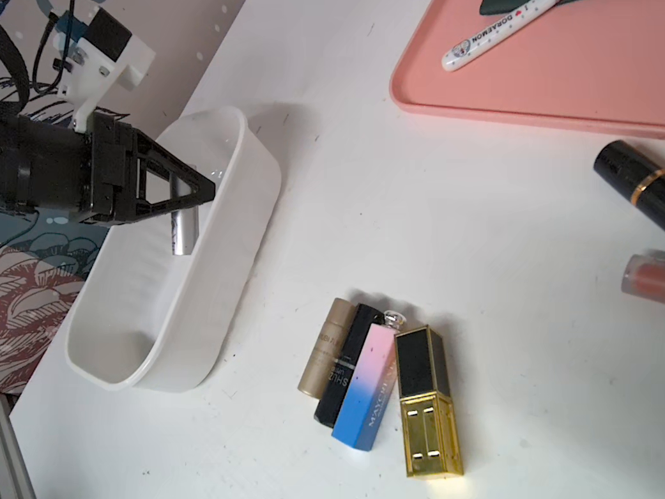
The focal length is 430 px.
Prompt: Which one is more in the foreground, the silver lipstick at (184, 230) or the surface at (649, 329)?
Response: The surface at (649, 329).

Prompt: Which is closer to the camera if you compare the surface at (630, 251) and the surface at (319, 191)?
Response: The surface at (630, 251).

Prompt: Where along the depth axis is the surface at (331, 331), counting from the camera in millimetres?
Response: Approximately 286 millimetres.

